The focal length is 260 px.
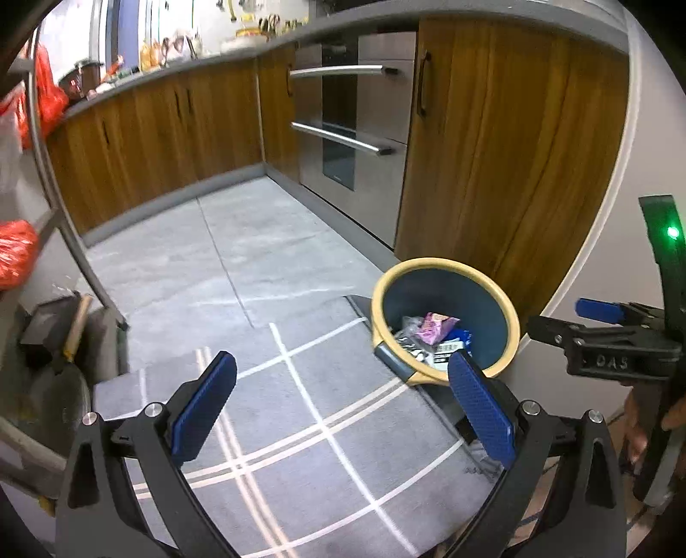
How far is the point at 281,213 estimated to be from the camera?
1.143 metres

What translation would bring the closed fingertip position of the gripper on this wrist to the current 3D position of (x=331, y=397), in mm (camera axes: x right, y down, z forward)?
(-11, 119, 197)

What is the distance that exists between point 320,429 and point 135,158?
1444 millimetres

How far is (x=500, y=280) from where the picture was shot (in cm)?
47.4

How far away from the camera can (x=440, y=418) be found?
11.67 inches

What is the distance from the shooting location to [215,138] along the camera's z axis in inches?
45.13

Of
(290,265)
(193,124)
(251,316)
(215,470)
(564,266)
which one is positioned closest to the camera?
(215,470)

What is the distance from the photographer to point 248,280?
82.6 cm

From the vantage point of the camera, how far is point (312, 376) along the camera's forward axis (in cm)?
35.0

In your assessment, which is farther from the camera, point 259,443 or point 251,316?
point 251,316

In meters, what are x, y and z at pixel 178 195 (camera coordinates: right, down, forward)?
(-0.896, -0.478, 1.213)

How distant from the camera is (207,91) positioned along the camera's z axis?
0.948 meters

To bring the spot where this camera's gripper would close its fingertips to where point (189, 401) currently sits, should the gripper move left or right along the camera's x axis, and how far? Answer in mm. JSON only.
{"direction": "left", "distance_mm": 50}

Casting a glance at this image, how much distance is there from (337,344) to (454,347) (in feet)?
0.826

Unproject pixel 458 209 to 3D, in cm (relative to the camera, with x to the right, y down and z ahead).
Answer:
(25.0, -15.2, 50.2)

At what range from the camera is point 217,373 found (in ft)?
0.297

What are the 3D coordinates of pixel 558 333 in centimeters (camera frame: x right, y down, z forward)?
(14.6, 3.4, 12.8)

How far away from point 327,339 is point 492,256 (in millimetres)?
366

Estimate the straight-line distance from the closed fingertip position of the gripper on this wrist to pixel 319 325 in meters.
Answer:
0.286

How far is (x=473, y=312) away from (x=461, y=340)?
0.062 m

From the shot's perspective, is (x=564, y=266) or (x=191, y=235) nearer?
(x=564, y=266)

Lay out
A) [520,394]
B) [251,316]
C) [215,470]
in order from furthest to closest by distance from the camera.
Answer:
[251,316], [520,394], [215,470]

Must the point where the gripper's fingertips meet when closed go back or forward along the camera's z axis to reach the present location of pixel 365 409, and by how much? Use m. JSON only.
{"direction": "forward", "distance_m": 0.183}

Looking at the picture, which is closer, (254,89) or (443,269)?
(443,269)

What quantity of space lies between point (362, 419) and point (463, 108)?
54.6 cm

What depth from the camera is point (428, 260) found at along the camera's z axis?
19.01 inches

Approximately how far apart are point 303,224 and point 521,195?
33.32 inches
